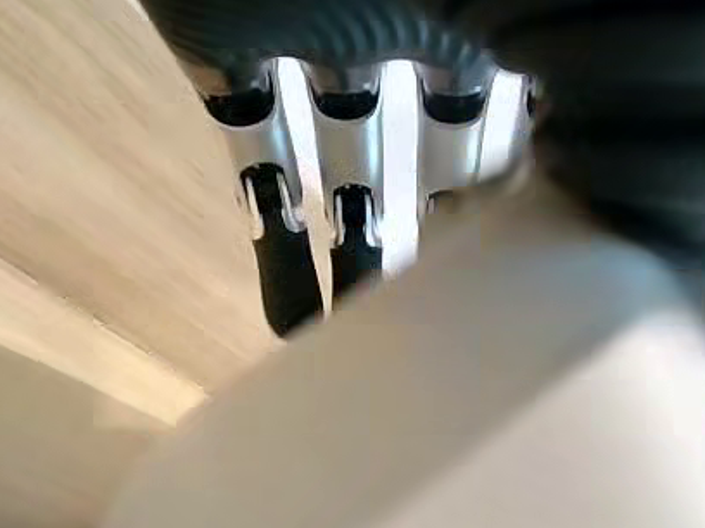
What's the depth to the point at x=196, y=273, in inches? 5.5 inches
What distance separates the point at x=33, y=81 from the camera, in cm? 11.7 centimetres
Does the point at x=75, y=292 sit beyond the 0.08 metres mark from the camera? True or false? true
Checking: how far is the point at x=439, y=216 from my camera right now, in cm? 10.8 centimetres
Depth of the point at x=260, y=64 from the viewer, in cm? 7.4 centimetres
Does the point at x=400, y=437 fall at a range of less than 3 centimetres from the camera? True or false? false
